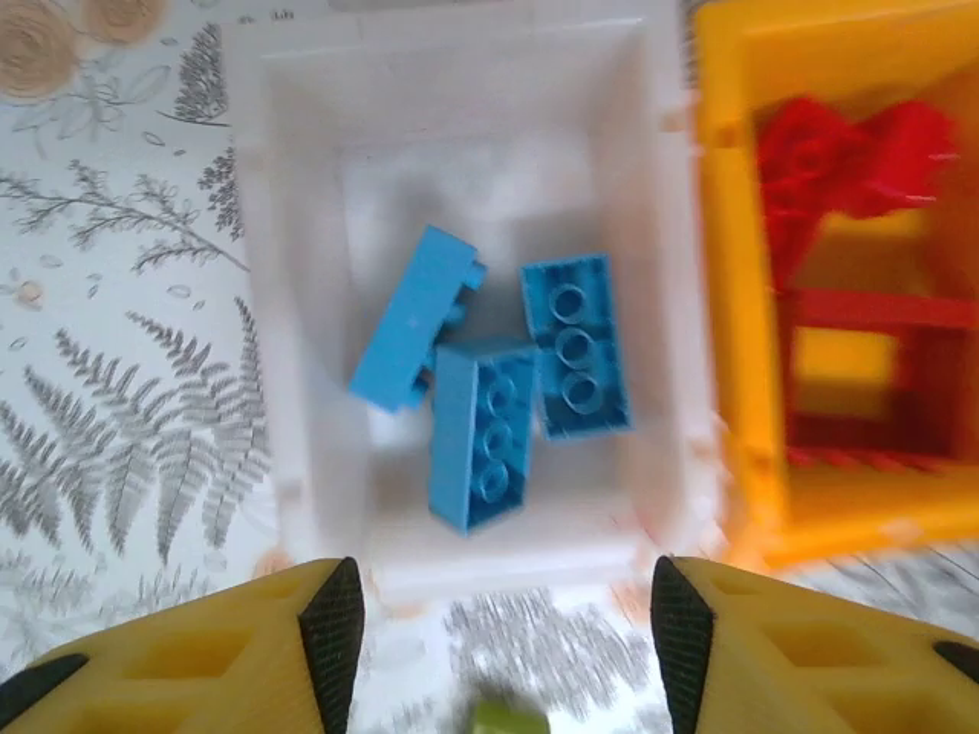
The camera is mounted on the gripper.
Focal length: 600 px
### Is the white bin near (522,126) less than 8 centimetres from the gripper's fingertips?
nope

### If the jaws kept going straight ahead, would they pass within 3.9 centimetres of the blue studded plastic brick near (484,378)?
yep

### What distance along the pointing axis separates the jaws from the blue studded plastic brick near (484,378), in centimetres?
The blue studded plastic brick near (484,378) is 10.9 centimetres ahead.

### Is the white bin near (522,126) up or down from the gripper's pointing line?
To aim directly at the white bin near (522,126), the end effector must shift, in its own frame, up.

